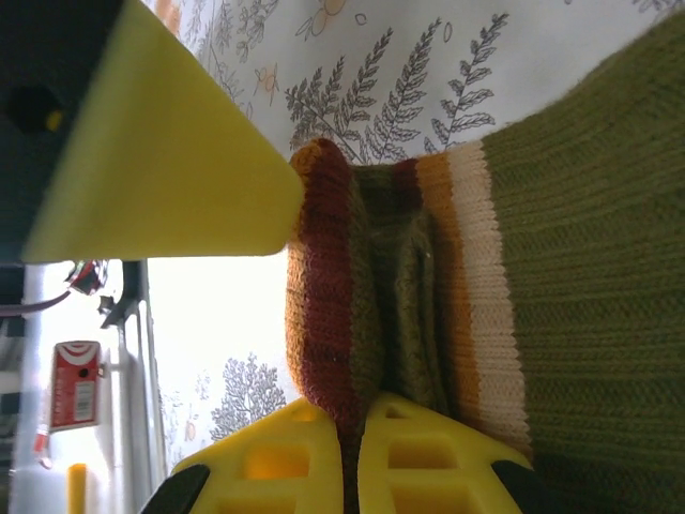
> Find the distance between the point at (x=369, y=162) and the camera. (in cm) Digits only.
12.5
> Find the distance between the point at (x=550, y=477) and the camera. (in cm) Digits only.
7.5
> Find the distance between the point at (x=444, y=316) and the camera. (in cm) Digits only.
9.2
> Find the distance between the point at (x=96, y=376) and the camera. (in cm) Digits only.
30.0
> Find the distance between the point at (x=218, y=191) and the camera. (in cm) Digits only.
6.4
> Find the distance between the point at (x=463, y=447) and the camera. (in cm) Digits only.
6.7
